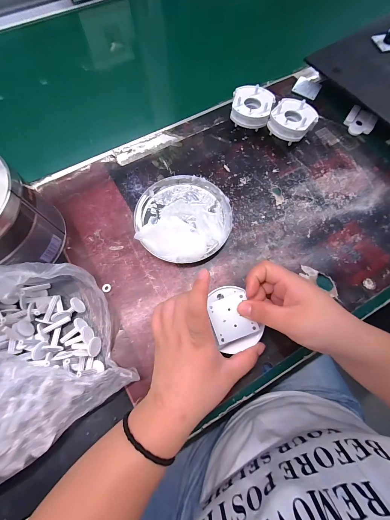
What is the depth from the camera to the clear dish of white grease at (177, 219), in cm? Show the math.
Edge pixels: (133, 219), (232, 219)
Real span across the view: about 13.4 cm
Apparent span = 232 - 133 = 99 px
Focal length: about 230 px
Depth = focal length * real span / apparent span = 230 * 13.4 / 99 = 31.1 cm
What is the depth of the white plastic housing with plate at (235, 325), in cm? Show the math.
Edge pixels: (223, 286), (244, 350)
Real span across the view: about 7.2 cm
Apparent span = sqrt((244 - 223)^2 + (350 - 286)^2) = 67 px
Depth = focal length * real span / apparent span = 230 * 7.2 / 67 = 24.7 cm
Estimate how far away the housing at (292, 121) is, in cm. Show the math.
Edge pixels: (305, 100), (275, 137)
Real span across the view: about 7.2 cm
Apparent span = sqrt((305 - 275)^2 + (137 - 100)^2) = 48 px
Depth = focal length * real span / apparent span = 230 * 7.2 / 48 = 34.5 cm
